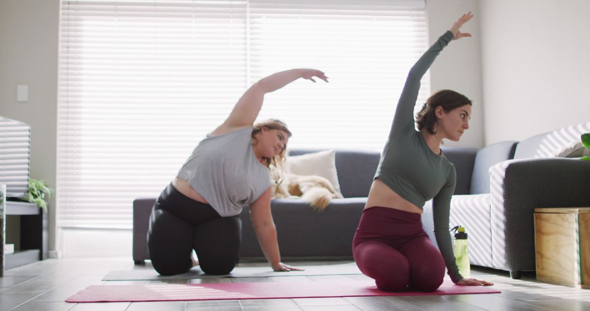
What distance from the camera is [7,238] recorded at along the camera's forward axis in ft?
13.7

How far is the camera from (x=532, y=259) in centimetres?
272

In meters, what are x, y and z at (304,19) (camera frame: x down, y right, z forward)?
(-1.18, 0.08, 5.04)

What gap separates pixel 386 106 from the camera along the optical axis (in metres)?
5.01

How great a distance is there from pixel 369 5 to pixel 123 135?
2356mm

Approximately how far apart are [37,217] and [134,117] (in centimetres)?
109

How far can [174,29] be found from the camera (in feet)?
16.0

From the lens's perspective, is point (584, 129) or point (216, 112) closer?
point (584, 129)

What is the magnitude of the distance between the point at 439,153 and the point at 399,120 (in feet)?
0.72

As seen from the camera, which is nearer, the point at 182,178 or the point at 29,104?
the point at 182,178

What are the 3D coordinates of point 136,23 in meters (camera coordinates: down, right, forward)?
(-1.10, -1.32, 4.86)

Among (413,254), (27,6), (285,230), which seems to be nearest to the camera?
(413,254)

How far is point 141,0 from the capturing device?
4.86 metres

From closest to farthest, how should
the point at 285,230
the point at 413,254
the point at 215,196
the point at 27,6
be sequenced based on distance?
the point at 413,254, the point at 215,196, the point at 285,230, the point at 27,6

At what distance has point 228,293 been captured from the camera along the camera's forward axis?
86.0 inches

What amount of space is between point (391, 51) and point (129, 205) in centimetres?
256

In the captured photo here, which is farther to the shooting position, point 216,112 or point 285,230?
point 216,112

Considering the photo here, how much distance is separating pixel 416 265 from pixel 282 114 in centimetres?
291

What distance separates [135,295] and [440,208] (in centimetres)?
121

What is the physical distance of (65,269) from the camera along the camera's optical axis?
11.1 feet

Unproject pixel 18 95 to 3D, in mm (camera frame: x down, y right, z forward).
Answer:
(-468, -2146, 4527)

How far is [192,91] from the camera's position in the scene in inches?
191

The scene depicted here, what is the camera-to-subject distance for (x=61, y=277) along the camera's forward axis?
2.95 metres
